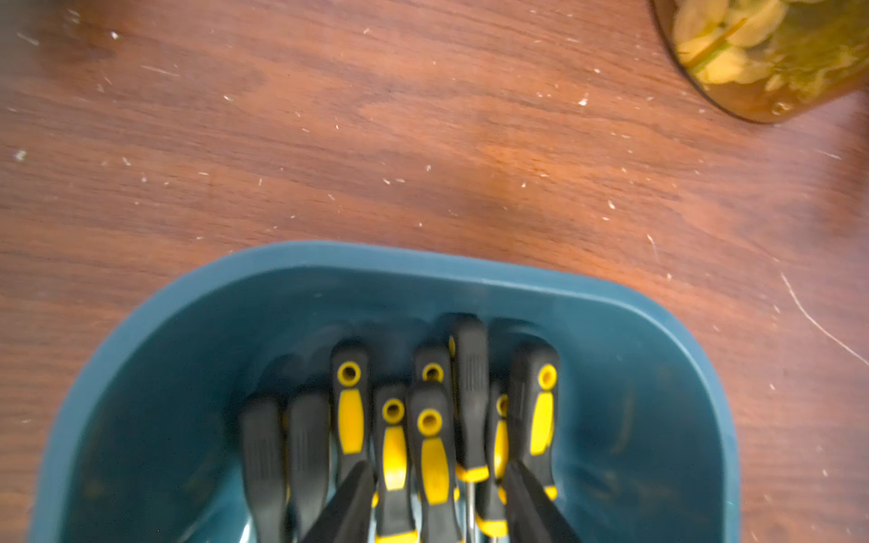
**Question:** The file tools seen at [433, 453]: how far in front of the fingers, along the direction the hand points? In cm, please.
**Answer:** 1.2

